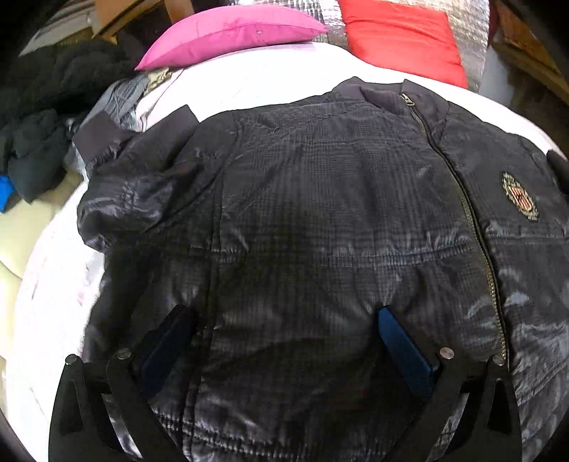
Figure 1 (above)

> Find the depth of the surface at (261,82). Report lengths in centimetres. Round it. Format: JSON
{"estimate_cm": 31}
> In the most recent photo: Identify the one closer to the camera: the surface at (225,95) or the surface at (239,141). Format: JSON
{"estimate": "surface at (239,141)"}
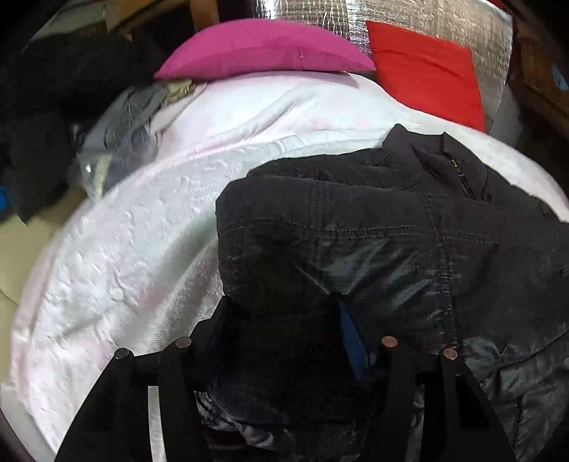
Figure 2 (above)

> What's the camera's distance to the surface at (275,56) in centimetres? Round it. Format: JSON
{"estimate_cm": 28}
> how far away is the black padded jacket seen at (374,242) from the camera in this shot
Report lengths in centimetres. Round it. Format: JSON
{"estimate_cm": 12}
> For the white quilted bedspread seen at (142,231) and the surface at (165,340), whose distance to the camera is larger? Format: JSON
{"estimate": "white quilted bedspread seen at (142,231)"}
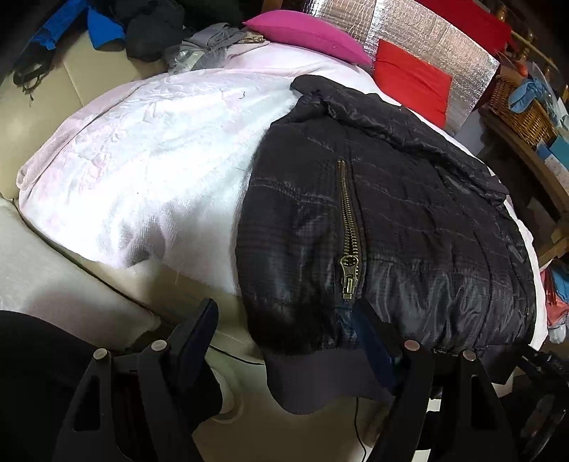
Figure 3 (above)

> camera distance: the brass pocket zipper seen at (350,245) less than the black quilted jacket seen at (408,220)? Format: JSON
{"estimate": true}
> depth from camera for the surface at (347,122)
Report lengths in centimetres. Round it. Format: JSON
{"estimate_cm": 26}
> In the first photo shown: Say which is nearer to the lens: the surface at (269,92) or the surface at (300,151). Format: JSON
{"estimate": "surface at (300,151)"}
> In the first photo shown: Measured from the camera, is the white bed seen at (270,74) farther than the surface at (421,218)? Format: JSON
{"estimate": true}
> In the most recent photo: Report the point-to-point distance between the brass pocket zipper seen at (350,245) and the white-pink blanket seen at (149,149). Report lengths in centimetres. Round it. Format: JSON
{"estimate_cm": 24}
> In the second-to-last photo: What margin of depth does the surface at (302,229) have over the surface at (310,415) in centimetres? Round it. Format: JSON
{"estimate_cm": 6}
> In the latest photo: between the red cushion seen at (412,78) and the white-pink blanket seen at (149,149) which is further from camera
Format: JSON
{"estimate": "red cushion"}
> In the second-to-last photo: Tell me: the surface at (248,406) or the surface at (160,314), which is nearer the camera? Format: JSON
{"estimate": "surface at (248,406)"}
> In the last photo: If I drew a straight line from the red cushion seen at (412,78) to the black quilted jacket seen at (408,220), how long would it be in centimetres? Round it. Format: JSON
{"estimate_cm": 96}
